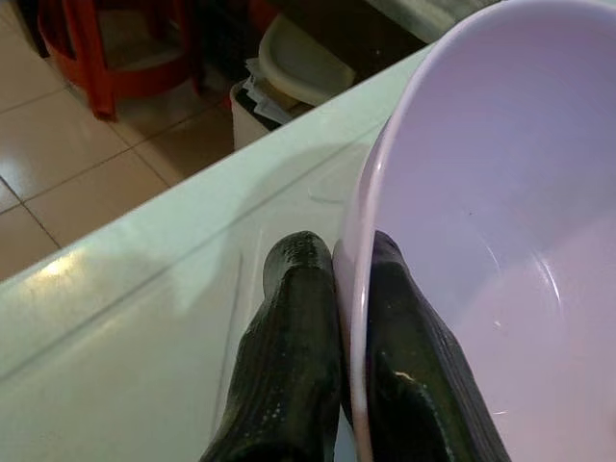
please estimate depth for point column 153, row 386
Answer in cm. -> Looking through the camera, point column 153, row 386 is about 10.8 centimetres away.
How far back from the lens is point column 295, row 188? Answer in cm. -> Looking through the camera, point column 295, row 188 is about 15.8 centimetres away.
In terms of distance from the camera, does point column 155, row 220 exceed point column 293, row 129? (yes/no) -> no
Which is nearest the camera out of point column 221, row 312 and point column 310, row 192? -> Depth-wise, of point column 221, row 312 and point column 310, row 192, the nearer is point column 221, row 312.
